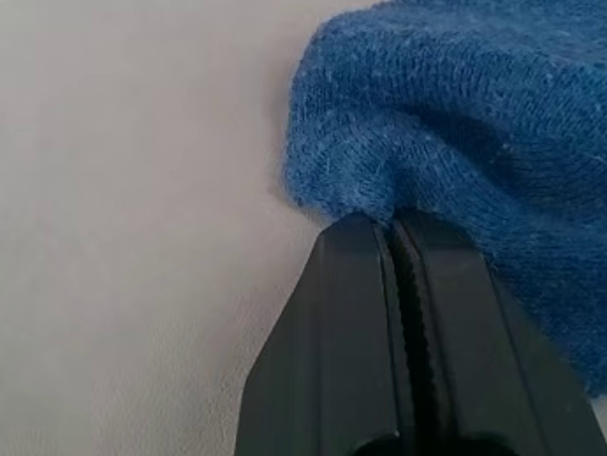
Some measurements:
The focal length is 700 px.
> Depth of the spot at pixel x=467, y=236 from the viewer in cm? A rough figure will do.
8 centimetres, roughly.
> which is nearer, the spot at pixel x=34, y=131 or the spot at pixel x=217, y=347
The spot at pixel x=217, y=347 is closer.
> Compute the depth of the spot at pixel x=247, y=78 in camera coordinates. [cm] A rough figure will do.
Around 13 centimetres.
> Tell me the distance between the camera and the spot at pixel x=164, y=104. [cm] A rough figure will do.
Its depth is about 13 centimetres.
> How far is the spot at pixel x=247, y=78 away from the spot at pixel x=34, y=131 in cm? A rough figure will do.
roughly 4 centimetres
> please estimate depth for the spot at pixel x=210, y=154
[cm] A rough figure will do.
It's 12 centimetres away.
> I need the actual distance from the spot at pixel x=217, y=347 to the spot at pixel x=164, y=104, not the on-screen one. [cm] A rough figure will do.
~5 centimetres
